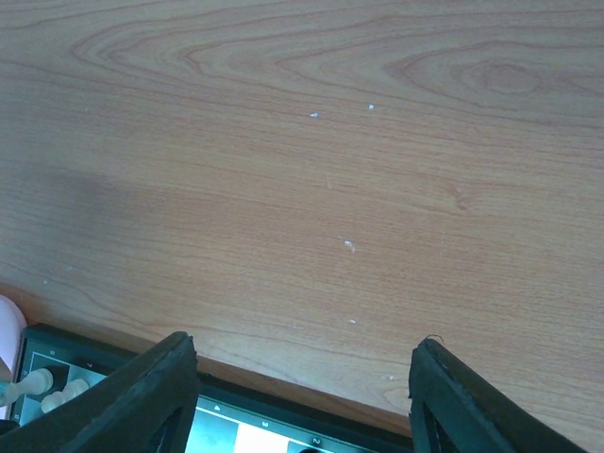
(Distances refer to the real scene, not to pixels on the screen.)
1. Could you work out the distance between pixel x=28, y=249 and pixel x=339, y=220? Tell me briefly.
Best guess: 24.2 centimetres.
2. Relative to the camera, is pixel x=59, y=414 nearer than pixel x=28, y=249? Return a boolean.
true
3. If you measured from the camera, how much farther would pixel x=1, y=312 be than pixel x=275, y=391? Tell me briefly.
Estimated 3.8 centimetres.
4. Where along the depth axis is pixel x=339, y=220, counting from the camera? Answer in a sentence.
It's 22.8 centimetres away.
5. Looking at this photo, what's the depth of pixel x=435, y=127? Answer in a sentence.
It's roughly 21.6 centimetres from the lens.
